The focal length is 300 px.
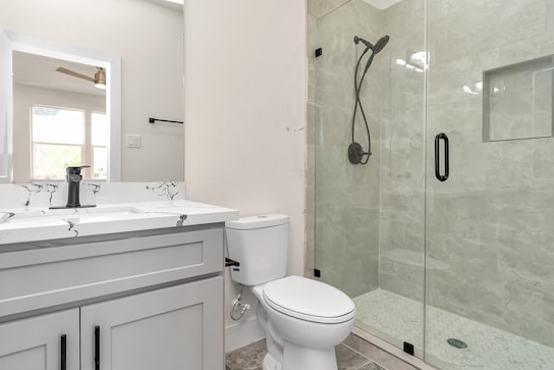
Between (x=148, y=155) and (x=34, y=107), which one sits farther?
(x=148, y=155)

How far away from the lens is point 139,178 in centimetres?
141

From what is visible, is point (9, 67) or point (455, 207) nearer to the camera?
point (9, 67)

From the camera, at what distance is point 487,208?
193cm

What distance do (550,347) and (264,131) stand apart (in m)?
1.93

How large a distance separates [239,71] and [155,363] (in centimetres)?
144

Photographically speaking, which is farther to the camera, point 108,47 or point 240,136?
point 240,136

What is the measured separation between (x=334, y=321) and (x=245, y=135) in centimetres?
107

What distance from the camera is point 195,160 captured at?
1.55 meters

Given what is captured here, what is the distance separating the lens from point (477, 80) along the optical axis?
1.96m

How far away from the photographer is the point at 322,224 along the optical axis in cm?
208

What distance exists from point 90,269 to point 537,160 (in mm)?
2197

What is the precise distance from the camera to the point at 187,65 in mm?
1534

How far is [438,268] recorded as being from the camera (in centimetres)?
205

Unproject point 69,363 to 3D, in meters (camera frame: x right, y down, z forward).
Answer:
(-0.53, 0.45, 0.75)

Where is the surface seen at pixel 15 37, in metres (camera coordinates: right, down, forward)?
(-1.00, -0.56, 1.13)

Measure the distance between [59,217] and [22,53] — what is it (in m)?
0.68

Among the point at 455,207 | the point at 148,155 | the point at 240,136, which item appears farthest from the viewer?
the point at 455,207

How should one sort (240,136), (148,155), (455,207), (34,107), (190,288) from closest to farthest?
(190,288) < (34,107) < (148,155) < (240,136) < (455,207)

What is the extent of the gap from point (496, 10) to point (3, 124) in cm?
258

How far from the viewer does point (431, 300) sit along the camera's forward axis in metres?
2.05

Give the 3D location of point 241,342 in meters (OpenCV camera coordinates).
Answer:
(-0.20, 0.90, 1.72)

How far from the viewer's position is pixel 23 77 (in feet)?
3.77
